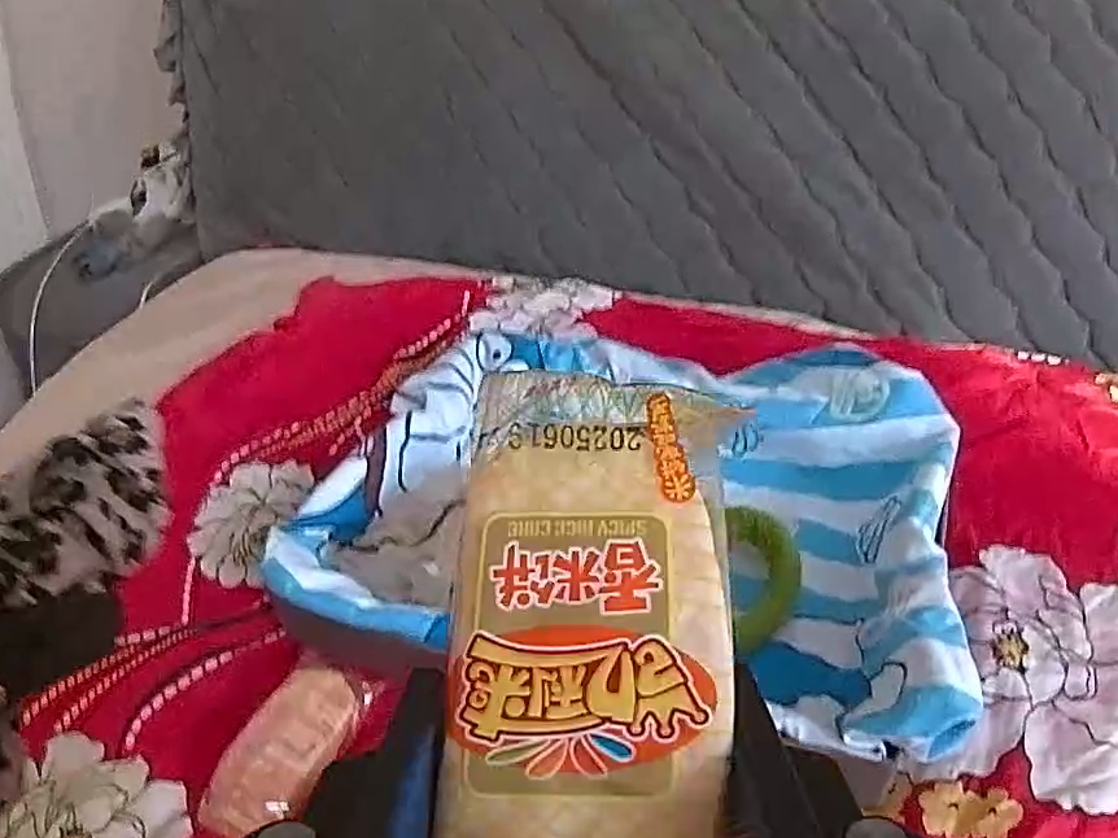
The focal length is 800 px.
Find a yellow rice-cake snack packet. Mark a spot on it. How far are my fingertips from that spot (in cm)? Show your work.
Where the fingertips would meet: pixel (591, 701), depth ≈ 12.9 cm
Yellow rice-cake snack packet: pixel (588, 655), depth ≈ 10.3 cm
Forward = object depth − fingertip depth = 10.3 − 12.9 = -2.6 cm
Right of the fingertips ≈ -0.1 cm
Down from the fingertips ≈ -1.4 cm
Straight-line distance = √(forward² + right² + down²) = √((-2.6)² + (-0.1)² + (-1.4)²) = 3.0 cm
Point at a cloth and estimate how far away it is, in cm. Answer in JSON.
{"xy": [847, 445], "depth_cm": 41.8}
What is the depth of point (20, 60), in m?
1.132
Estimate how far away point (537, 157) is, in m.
0.674
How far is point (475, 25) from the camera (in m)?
0.629
